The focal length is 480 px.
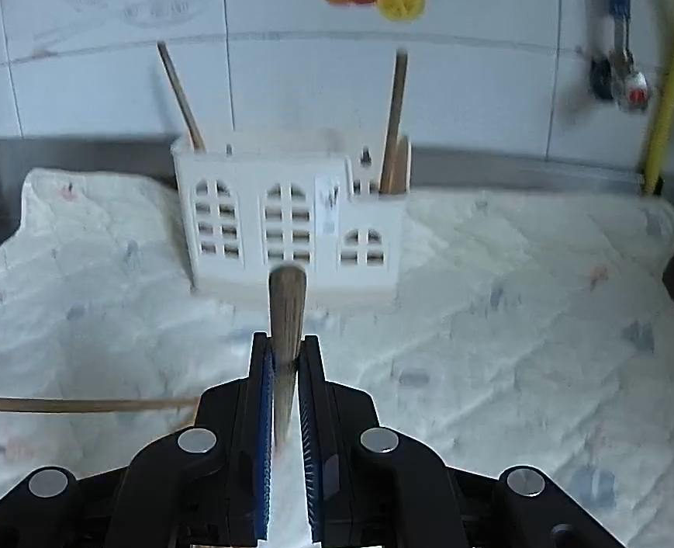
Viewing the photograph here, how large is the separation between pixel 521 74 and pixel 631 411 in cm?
31.3

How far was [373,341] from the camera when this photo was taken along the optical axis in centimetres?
38.7

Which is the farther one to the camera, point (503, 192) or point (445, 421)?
point (503, 192)

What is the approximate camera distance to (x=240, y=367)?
0.360 m

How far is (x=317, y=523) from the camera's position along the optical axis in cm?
7.5

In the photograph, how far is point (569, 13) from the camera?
0.362 metres

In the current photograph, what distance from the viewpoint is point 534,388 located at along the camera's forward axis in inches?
13.29

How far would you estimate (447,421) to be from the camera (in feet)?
1.042

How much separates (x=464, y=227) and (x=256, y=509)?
0.421m

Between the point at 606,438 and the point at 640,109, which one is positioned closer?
the point at 606,438

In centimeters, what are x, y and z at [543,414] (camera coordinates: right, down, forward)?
(15.2, 10.3, 31.6)

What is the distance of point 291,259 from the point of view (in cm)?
39.9

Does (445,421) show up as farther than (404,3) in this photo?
No

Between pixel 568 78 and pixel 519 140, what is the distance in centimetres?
8.2

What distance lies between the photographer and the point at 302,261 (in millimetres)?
400

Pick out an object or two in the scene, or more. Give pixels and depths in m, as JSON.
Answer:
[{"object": "white caddy", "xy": [288, 230], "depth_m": 0.384}]

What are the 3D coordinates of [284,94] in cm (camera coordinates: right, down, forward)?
(-5.1, -18.1, 45.8)

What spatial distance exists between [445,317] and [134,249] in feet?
1.106
